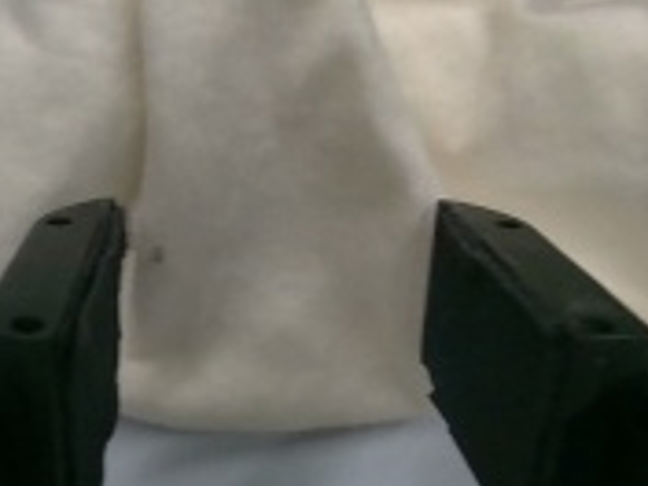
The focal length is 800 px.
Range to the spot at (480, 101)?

4.5 in

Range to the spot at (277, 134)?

3.8 in

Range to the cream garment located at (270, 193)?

3.8 in

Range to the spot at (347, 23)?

3.7 in

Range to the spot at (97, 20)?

3.6 in

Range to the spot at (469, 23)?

4.5 in

